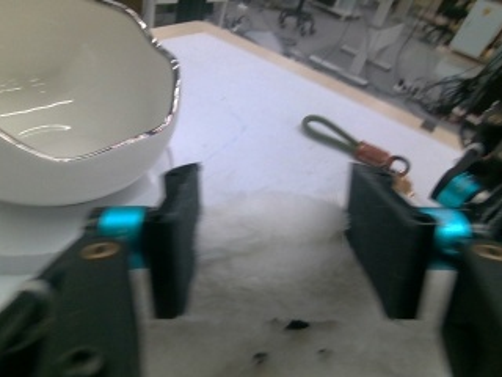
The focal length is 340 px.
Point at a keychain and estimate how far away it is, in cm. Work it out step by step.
Pixel: (363, 151)
Edges: (309, 116), (408, 179)
Span in pixels = √((408 - 309)² + (179 - 116)²) = 117 px
True span ≈ 12.3 cm
Distance from the camera = focal length · true span / span in pixels = 340 · 12.3 / 117 = 35.7 cm
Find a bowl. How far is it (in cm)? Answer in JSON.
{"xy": [47, 76], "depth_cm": 22.0}
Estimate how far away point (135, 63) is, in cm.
22.0
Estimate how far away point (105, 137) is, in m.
0.225
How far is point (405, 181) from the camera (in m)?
0.334
